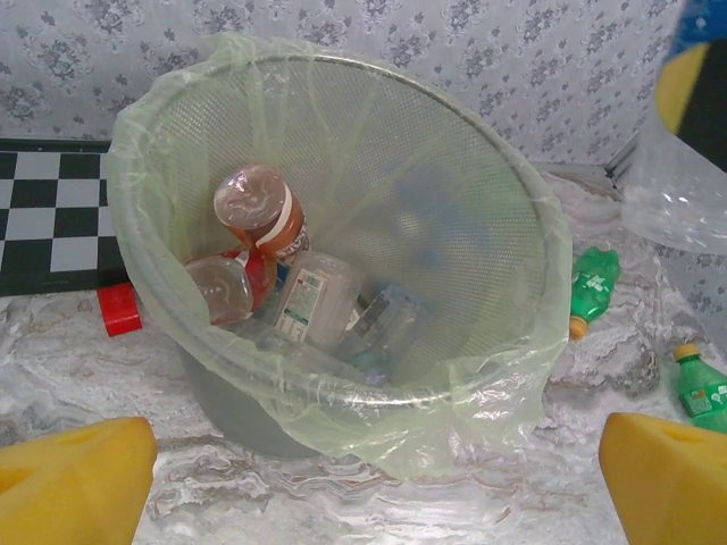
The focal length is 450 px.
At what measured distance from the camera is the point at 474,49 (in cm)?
61.2

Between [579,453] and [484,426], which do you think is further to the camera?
[579,453]

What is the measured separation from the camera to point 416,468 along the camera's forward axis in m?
0.253

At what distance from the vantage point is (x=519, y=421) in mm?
220

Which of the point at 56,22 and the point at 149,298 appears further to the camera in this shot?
the point at 56,22

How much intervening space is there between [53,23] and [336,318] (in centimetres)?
43.3

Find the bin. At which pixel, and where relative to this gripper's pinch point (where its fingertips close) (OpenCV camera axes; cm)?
(307,301), offset (-5.6, -1.0, 30.5)

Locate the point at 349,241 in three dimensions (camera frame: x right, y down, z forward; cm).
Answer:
(-2.1, -3.5, 48.5)

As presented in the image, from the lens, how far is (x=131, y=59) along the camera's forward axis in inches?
20.29

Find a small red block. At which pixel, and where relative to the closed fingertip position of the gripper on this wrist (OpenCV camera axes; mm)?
(118, 309), offset (-256, 2, 357)

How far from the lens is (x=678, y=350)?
0.626m

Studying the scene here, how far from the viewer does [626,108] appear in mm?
787

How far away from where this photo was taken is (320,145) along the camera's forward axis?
38.2 cm

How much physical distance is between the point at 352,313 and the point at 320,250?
0.084m

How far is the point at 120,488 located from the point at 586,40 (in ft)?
2.522

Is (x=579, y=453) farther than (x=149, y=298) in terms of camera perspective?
Yes

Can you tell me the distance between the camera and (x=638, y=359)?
2.093ft

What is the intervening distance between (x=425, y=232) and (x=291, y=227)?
12.9 cm

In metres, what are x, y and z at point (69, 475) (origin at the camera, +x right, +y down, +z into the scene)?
(-0.047, 0.032, 0.069)
